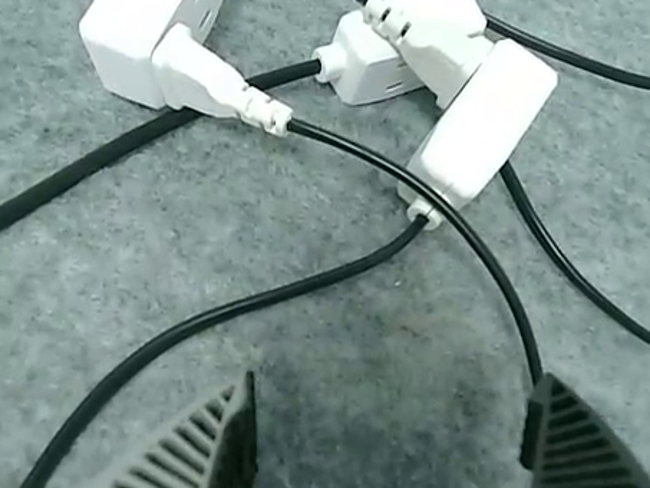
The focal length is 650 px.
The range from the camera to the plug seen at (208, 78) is 17.6 centimetres.
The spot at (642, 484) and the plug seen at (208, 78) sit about 14.1 centimetres from each other.
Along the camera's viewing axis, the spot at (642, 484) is 8.1 centimetres out.
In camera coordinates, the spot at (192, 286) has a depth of 17.4 centimetres.
